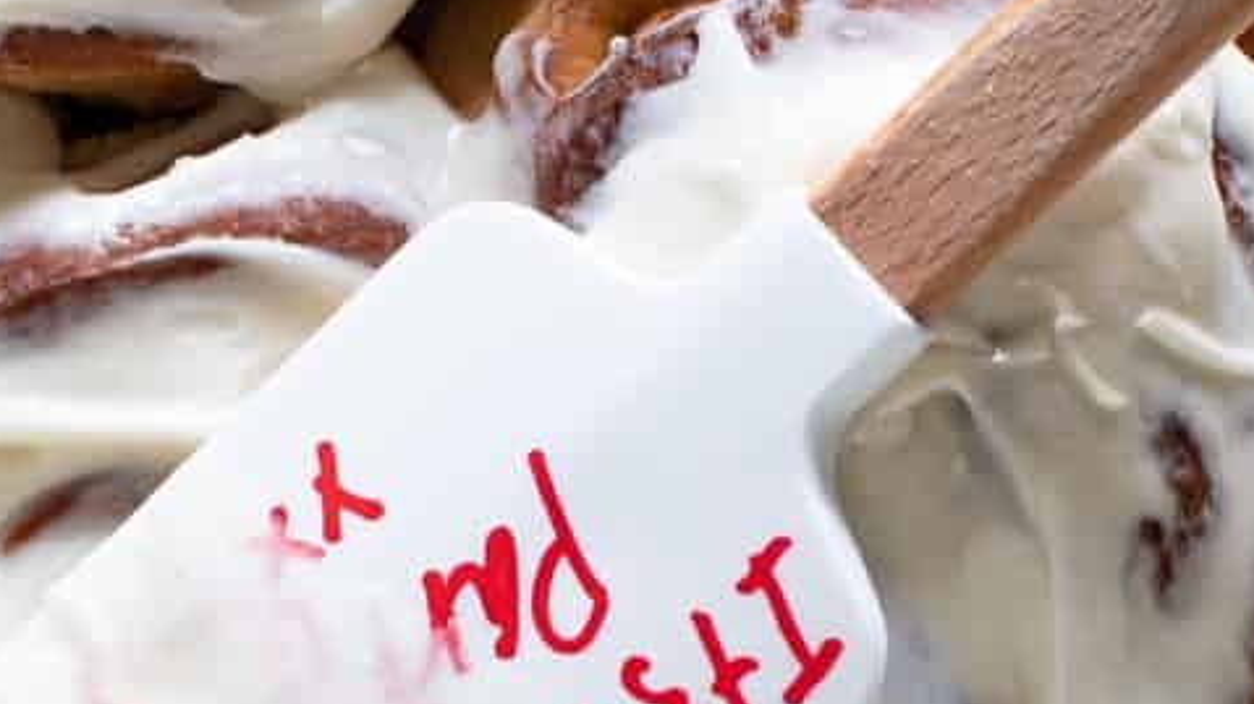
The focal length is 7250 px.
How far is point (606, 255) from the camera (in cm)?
64.3
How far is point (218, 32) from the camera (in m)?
0.664
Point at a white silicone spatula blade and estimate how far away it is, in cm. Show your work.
Pixel: (548, 524)
Endpoints: (87, 582), (831, 498)
Apparent span = √((831 - 87)² + (582 - 498)²) = 749 px
Actual span ≈ 6.5 cm
Depth = focal length × actual span / apparent span = 7250 × 6.5 / 749 = 62.9 cm
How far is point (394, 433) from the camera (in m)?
0.634
